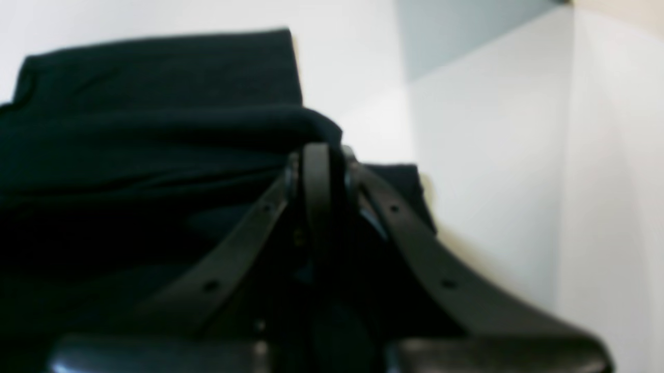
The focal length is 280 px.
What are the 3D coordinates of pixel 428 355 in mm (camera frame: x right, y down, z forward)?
(13, 22, 37)

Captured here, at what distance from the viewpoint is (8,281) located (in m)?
0.143

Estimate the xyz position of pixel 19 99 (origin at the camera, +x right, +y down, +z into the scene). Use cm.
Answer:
(-19.5, -5.5, 17.3)

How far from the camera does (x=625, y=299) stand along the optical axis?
0.167m

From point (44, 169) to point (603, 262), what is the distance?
1.090 feet

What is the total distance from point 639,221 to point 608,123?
7.2 centimetres

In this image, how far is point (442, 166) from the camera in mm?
188

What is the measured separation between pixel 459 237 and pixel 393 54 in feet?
0.463

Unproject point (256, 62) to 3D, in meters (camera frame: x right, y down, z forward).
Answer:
(-0.052, -0.085, 0.194)

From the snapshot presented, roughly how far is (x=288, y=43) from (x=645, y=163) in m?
0.266

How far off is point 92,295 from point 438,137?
0.220 metres

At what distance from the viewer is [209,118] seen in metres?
0.168

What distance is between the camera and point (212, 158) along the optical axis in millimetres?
165

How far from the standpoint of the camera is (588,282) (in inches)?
6.64

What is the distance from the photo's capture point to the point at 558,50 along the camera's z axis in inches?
8.75

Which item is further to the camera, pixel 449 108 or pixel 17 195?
pixel 449 108

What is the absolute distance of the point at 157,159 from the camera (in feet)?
0.531

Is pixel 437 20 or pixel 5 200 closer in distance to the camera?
pixel 5 200

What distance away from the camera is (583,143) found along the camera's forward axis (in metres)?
0.197

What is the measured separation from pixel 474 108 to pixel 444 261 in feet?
0.572
